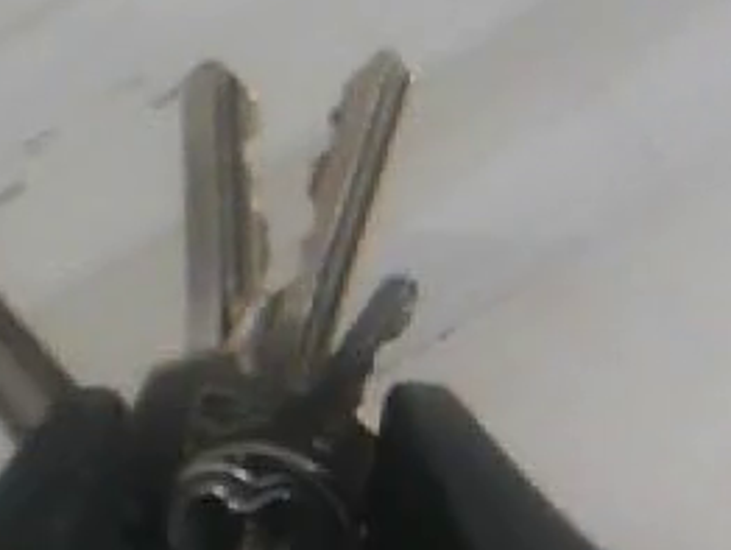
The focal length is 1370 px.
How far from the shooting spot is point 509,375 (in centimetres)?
19.7

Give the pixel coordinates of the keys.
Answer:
(219,219)

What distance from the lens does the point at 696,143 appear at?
0.642 ft

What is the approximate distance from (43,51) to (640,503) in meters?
0.112

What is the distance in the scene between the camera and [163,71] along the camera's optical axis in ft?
0.687

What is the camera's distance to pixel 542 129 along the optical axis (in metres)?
0.199

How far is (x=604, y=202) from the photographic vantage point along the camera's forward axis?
7.77 inches

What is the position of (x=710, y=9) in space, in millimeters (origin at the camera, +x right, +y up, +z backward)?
(49, 38, -197)

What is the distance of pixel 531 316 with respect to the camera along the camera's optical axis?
0.648ft

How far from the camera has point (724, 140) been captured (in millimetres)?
195

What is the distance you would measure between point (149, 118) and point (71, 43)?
0.060 ft

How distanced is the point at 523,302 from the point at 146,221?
0.188ft

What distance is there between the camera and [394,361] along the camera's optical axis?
199 millimetres

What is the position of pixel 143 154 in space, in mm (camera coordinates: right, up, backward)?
(-34, 18, -208)
